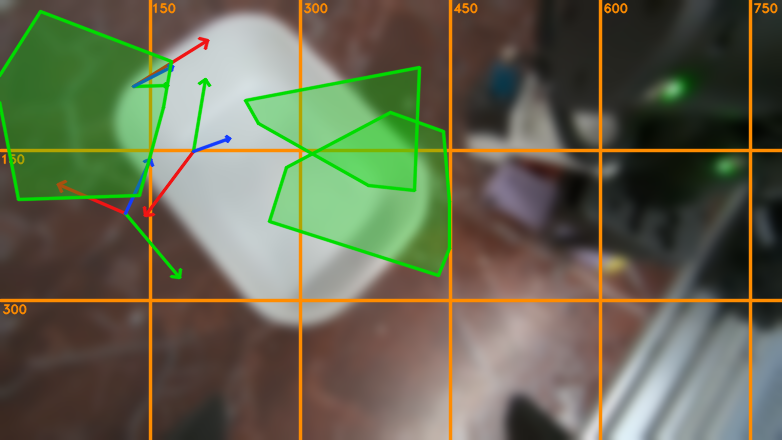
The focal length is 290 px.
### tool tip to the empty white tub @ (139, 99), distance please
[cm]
29.1 centimeters

